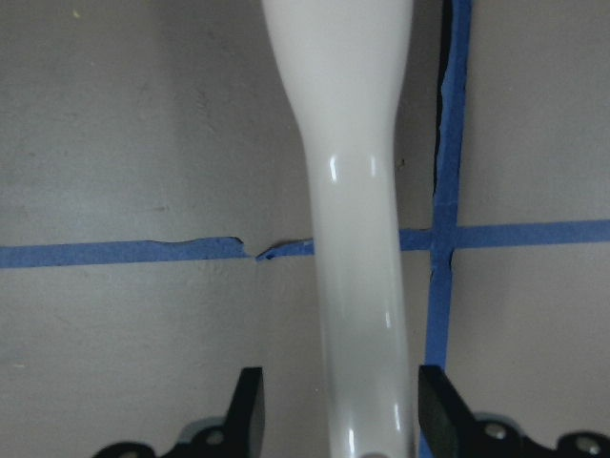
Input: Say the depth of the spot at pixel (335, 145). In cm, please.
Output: 10.8 cm
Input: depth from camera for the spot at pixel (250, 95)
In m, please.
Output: 0.165 m
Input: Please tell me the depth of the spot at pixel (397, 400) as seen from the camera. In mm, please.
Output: 120 mm
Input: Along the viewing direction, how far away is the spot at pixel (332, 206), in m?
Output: 0.112 m
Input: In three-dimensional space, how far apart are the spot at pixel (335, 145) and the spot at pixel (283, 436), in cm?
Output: 17.4 cm
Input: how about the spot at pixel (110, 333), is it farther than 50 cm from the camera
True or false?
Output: False
